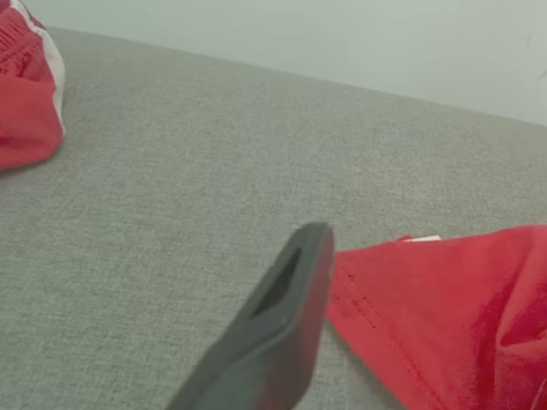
How far is the surface at 103,405 from where the picture was taken, in cm? Number only. -> 20.7
What's nearer the camera in this picture, the surface at 186,139 or the surface at 307,57? -> surface at 186,139
Give me the range from the camera to the surface at 408,187. In cm, please. Number only. -> 32.2
Taking depth into account, what's the distance between the surface at 186,139 and the surface at 103,405, in cm? Number only. -> 17.6
Quick one: depth of the surface at 362,198, in cm? Number only. -> 30.9
Which is nearer to us in this shot, the surface at 249,24 or the surface at 81,79? -> surface at 81,79
Report the point-to-point distance between the surface at 307,57 and the surface at 249,24. In cm, please. Number only. -> 6.9
